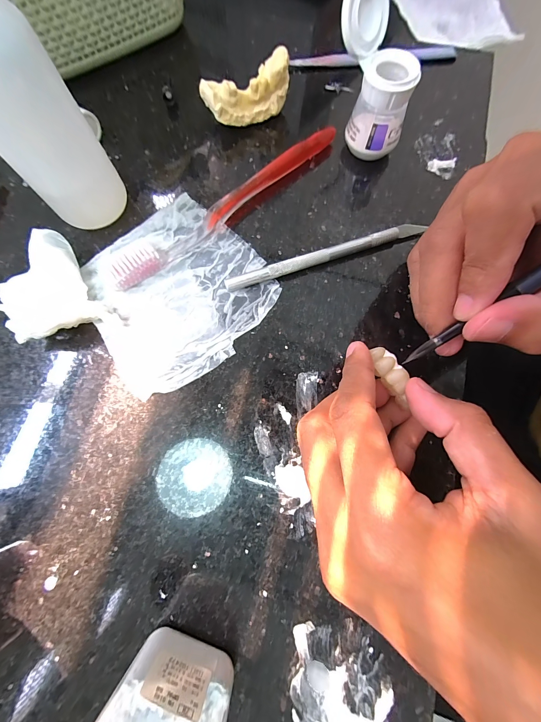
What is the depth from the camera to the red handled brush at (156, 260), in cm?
18.0
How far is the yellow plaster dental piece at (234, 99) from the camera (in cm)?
19.6
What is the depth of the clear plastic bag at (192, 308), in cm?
16.5
